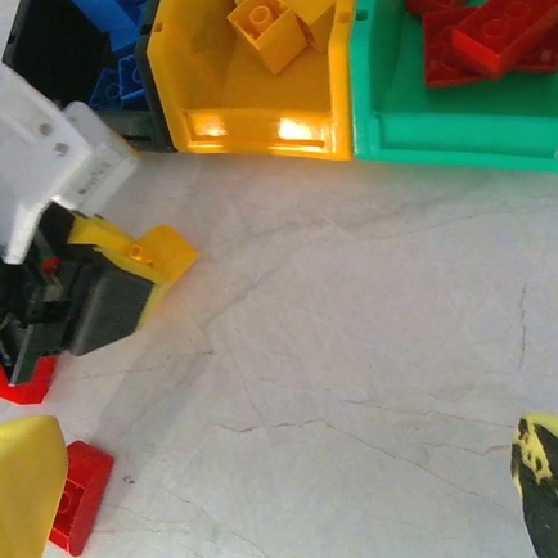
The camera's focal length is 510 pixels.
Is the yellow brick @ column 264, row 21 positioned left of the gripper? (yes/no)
Yes.
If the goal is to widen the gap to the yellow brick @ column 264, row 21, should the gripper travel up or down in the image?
down
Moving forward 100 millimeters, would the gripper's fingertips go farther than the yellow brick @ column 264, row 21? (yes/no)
No.
